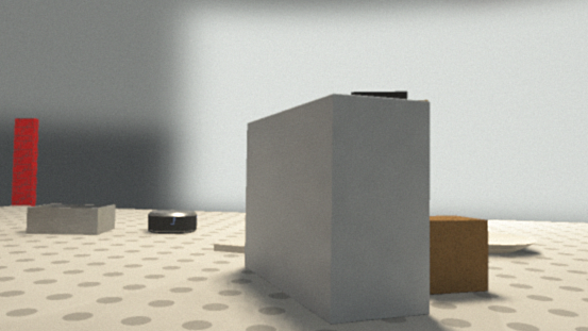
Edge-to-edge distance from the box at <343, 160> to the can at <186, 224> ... 290 millimeters
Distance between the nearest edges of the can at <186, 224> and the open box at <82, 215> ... 67 millimeters
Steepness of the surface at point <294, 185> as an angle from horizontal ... 90 deg
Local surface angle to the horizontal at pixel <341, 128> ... 90 deg
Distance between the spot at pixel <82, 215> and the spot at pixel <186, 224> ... 168 millimeters
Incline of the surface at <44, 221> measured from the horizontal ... 90 deg
